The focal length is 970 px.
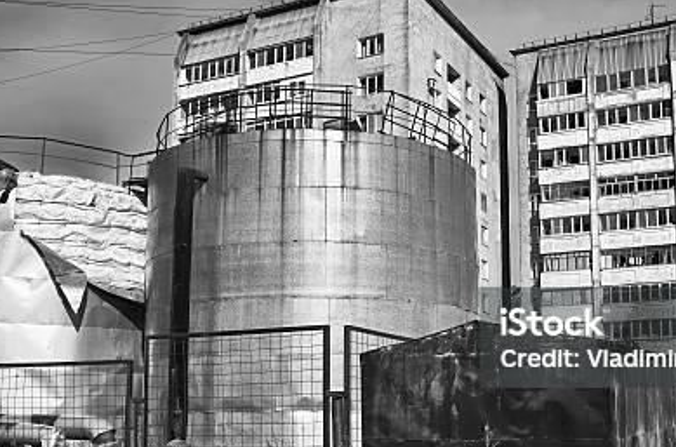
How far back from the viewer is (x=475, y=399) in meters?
9.52

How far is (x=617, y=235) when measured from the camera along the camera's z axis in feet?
222

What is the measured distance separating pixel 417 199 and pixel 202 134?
17.0 ft

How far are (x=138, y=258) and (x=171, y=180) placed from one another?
10.5 ft

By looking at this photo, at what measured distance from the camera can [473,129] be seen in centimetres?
6735

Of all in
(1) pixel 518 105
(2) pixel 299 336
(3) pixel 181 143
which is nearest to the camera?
(2) pixel 299 336

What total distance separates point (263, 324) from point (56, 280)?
17.1ft

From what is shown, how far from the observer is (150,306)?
69.7 feet

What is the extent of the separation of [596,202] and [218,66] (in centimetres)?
2856

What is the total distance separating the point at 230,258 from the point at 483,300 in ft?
165

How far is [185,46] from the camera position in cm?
7025

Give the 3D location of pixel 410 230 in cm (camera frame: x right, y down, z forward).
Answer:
(150, 14, 1984)

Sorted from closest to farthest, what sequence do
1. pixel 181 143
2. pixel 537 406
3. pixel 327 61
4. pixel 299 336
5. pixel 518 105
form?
pixel 537 406 → pixel 299 336 → pixel 181 143 → pixel 327 61 → pixel 518 105

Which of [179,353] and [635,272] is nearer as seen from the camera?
[179,353]

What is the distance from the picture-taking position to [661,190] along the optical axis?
67.0 meters

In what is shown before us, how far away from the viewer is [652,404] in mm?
11111

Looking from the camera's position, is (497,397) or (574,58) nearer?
(497,397)

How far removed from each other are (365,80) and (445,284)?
4075cm

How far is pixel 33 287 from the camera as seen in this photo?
21.2 m

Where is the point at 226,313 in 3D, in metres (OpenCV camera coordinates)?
(-2.23, 1.81, 19.53)

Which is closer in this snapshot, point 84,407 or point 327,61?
point 84,407

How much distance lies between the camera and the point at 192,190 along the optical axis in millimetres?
20291

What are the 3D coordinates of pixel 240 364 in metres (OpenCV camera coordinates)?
(-1.80, 2.61, 18.04)
